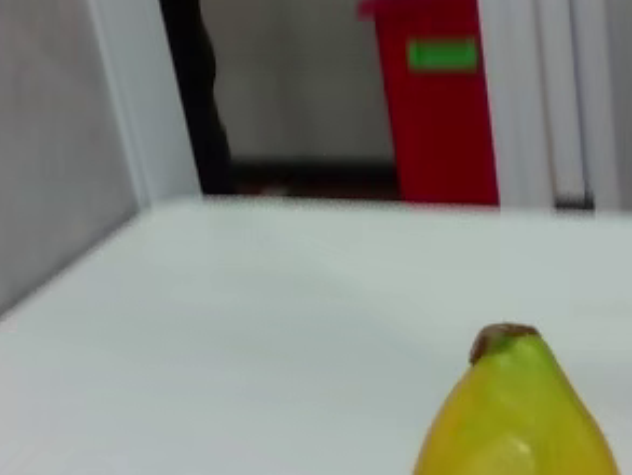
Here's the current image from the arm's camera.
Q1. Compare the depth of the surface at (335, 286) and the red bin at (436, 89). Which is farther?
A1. The red bin at (436, 89)

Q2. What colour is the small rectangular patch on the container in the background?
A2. The patch is bright green.

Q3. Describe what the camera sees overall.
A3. A smooth pale surface fills most of the view, with the top of a piece of fruit with a brown stem end poking up at the lower right. Behind the surface, the blurry background has a tall container, white upright strips and a dark vertical shape.

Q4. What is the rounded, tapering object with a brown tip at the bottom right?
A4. It looks like a piece of fruit, possibly a pear or a papaya, real or artificial.

